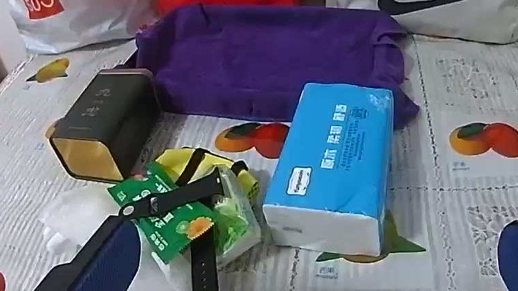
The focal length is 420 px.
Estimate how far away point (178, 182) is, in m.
0.37
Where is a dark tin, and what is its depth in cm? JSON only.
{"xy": [106, 134], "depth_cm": 37.0}
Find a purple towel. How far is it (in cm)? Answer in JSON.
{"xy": [270, 58], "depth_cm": 56.1}
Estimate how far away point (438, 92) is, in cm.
48.8
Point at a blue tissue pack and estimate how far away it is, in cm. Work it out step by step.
Position in the image: (332, 168)
Opposite edges: (275, 166), (389, 174)
Span in pixels = √((389 − 275)² + (174 − 166)²) = 114 px
Physical span ≈ 9.0 cm
Depth = focal length × physical span / span in pixels = 420 × 9.0 / 114 = 33.2 cm
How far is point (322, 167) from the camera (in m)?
0.33
